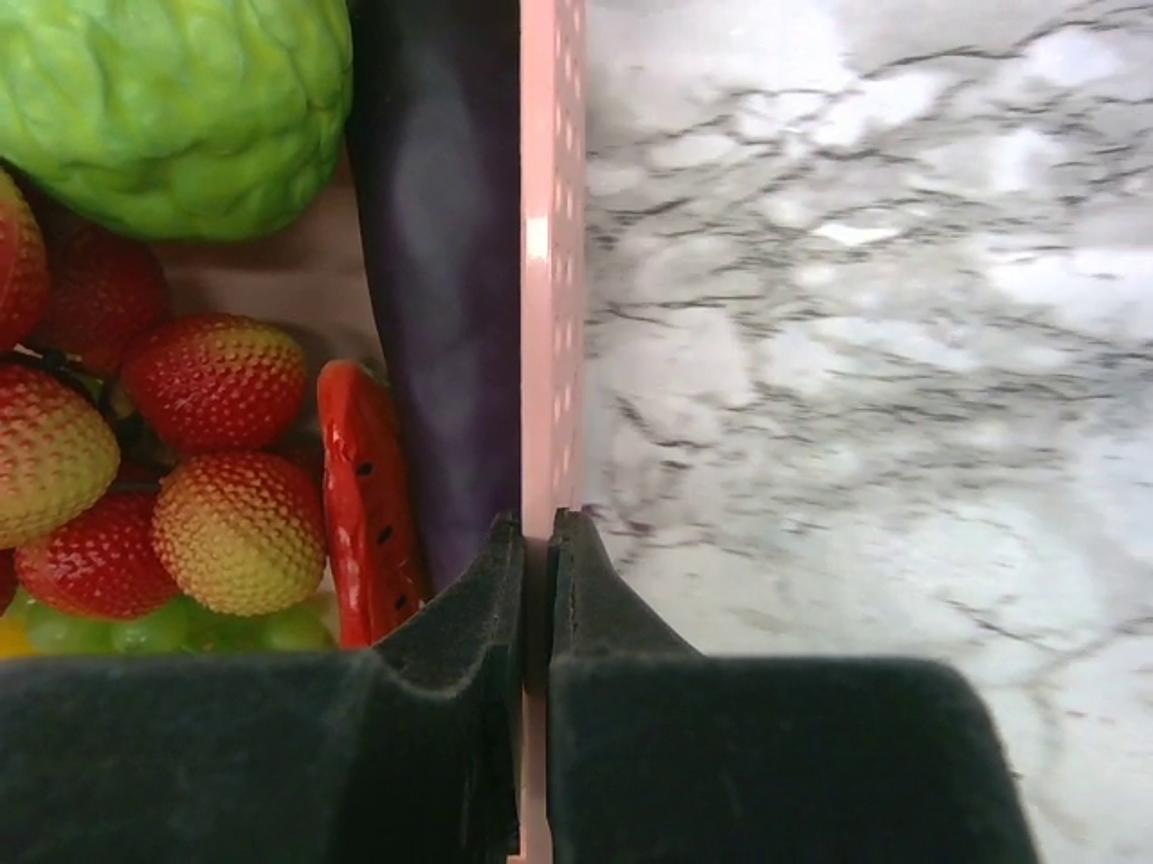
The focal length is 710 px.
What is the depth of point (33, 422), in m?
0.131
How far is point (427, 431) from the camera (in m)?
0.159
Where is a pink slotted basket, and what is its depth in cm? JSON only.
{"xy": [546, 126], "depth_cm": 11.2}
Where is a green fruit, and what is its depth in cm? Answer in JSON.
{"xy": [173, 117], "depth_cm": 12.1}
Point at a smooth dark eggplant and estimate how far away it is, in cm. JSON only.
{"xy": [435, 125], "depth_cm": 14.7}
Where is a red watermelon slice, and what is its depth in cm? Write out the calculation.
Position in the image: (379, 567)
Endpoints: (324, 506), (408, 497)
Size in the image = √((408 - 324)² + (506 - 497)²) = 84 px
Real size ≈ 2.0 cm
Distance = focal length × real size / size in the image = 710 × 2.0 / 84 = 16.9 cm
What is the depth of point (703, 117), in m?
0.191
